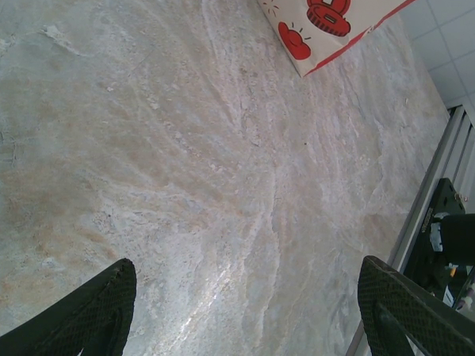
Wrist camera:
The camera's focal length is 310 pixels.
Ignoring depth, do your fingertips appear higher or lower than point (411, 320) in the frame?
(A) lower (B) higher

(B)

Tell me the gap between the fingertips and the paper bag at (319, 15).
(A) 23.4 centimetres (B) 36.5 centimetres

(A)

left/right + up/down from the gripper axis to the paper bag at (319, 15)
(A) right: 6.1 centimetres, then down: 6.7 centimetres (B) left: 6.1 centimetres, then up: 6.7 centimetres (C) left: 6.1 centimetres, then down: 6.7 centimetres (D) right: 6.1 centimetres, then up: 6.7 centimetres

(D)

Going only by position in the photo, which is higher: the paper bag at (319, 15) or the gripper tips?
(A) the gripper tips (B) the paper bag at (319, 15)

(B)

